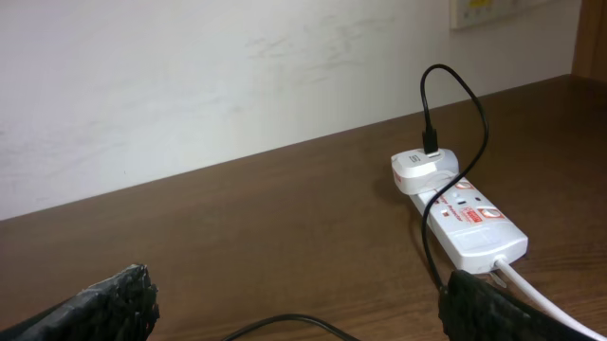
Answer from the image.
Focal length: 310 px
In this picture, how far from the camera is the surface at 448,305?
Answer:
about 9.5 centimetres
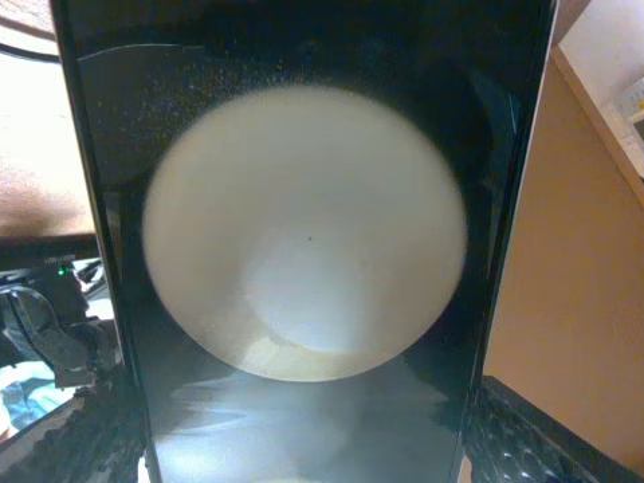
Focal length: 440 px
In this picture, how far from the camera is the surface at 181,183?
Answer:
about 7.3 centimetres
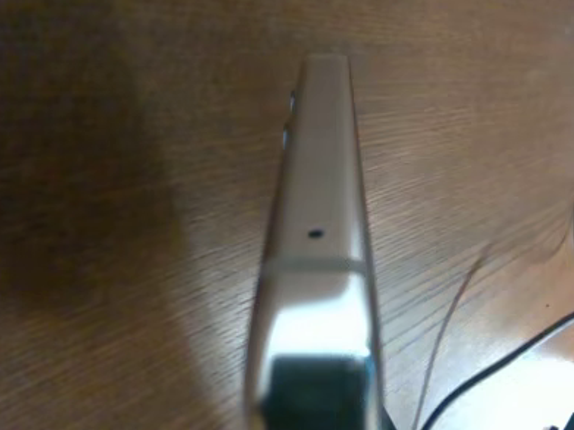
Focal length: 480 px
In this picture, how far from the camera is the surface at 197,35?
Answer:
about 11.6 centimetres
